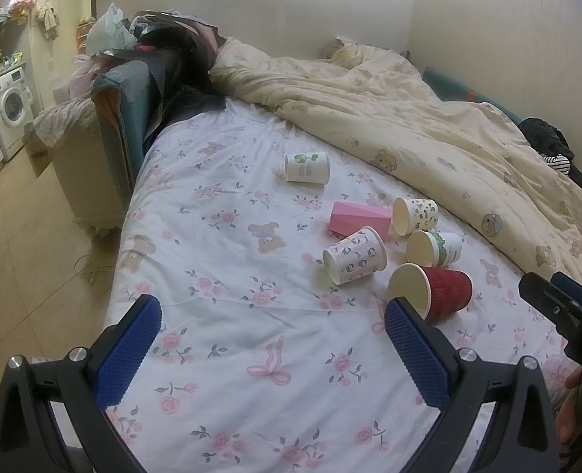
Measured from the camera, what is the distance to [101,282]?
78.4cm

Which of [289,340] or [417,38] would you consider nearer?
[289,340]

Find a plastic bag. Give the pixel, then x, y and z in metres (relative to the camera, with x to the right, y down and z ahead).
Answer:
(108, 31), at (-0.699, -0.794, 0.600)

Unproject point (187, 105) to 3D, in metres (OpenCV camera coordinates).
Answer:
(-0.334, -0.429, 0.739)

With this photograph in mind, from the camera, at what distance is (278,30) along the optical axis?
1.162 metres

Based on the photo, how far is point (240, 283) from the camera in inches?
13.32

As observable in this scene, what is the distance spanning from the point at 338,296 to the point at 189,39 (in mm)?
1100

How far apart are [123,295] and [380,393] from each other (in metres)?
0.333

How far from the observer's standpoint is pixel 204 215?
0.412 m

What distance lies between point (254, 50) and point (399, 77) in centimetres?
70.3

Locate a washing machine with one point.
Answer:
(12, 106)

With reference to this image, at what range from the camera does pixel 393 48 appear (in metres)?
1.329

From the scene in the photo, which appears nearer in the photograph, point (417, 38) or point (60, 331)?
point (60, 331)

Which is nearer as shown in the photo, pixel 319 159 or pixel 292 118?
pixel 319 159

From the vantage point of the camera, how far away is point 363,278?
14.85 inches

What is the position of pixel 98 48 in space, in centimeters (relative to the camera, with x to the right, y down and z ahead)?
(-75.6, -74.6, 63.1)

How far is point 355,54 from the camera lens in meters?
1.078

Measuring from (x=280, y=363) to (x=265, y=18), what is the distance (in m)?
1.590

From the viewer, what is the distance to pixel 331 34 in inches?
48.43

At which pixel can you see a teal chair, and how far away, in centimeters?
(121, 119), 38.4 centimeters
